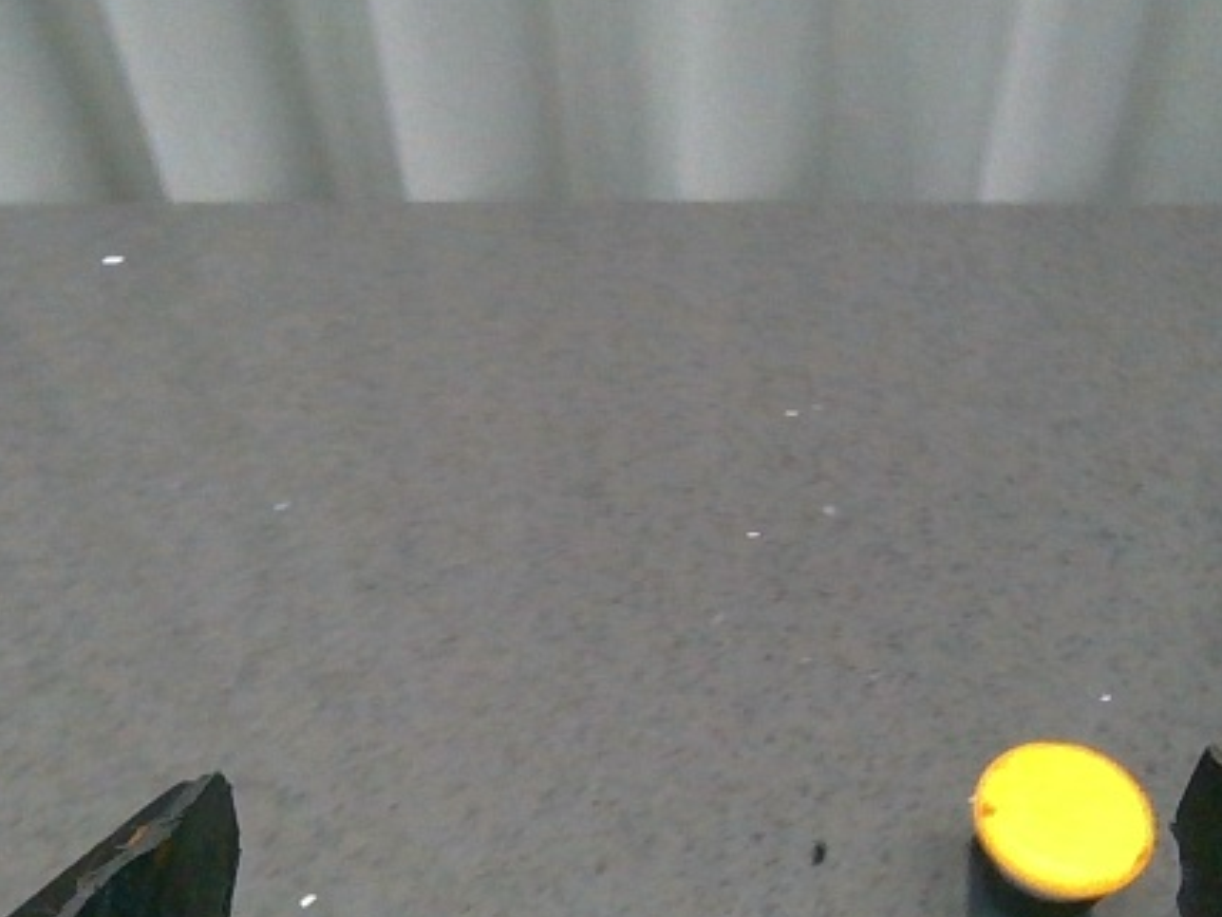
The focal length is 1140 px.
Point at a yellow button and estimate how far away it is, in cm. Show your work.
Position in the image: (1061, 815)
Endpoints: (975, 823), (1152, 823)
Size in pixels = 1152 - 975 = 177 px
Real size ~ 3.8 cm
Distance from the camera = focal length * real size / size in pixels = 1140 * 3.8 / 177 = 24.5 cm
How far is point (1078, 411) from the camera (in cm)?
47.3
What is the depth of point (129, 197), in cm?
71.8
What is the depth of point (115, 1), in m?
0.590
